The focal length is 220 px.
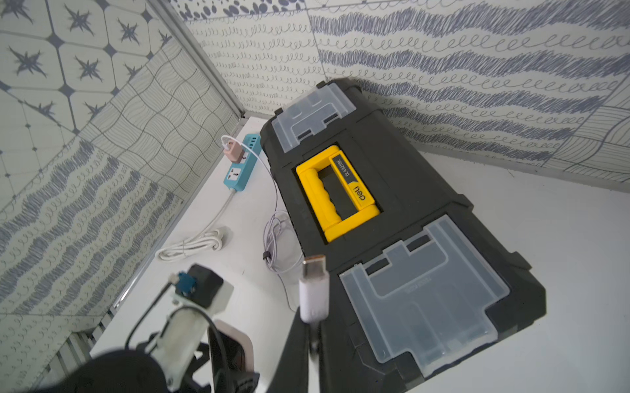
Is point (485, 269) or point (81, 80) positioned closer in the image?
point (485, 269)

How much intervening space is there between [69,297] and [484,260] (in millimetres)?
825

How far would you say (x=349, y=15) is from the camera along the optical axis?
0.35m

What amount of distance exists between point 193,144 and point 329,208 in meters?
0.59

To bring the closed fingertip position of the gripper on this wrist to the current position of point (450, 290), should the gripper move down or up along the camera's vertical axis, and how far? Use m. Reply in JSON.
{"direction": "down", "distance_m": 0.033}

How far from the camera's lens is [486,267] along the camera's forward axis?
201mm

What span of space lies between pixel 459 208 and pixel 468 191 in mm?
221

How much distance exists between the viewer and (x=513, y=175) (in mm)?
396

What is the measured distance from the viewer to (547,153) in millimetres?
376

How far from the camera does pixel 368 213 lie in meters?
0.26

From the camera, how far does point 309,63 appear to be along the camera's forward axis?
0.46 meters

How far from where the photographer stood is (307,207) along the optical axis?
292 mm

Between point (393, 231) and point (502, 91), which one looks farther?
point (502, 91)

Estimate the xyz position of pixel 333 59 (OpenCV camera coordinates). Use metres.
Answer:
(0.042, -0.242, 0.428)

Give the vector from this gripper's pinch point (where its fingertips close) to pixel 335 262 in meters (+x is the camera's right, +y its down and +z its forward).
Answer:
(0.026, 0.022, 0.152)

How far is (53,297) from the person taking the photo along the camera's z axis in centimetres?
50.2

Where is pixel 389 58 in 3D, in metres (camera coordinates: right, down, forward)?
(0.131, -0.213, 0.373)

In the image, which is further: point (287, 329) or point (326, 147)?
point (287, 329)

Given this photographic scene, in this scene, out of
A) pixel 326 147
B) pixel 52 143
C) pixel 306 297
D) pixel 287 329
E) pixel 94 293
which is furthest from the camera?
pixel 94 293

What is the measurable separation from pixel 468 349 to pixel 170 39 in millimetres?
798

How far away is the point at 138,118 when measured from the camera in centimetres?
55.1

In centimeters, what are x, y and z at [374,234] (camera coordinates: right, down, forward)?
(7.0, 4.3, 24.8)

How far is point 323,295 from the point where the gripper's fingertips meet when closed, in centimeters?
2.3

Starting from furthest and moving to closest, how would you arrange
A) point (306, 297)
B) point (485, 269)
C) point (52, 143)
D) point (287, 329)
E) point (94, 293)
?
point (94, 293), point (52, 143), point (287, 329), point (485, 269), point (306, 297)

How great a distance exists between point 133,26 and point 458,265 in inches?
29.50

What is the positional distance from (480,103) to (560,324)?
31.4 centimetres

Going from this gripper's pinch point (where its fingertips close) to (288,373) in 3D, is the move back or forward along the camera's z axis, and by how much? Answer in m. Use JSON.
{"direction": "back", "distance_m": 0.034}
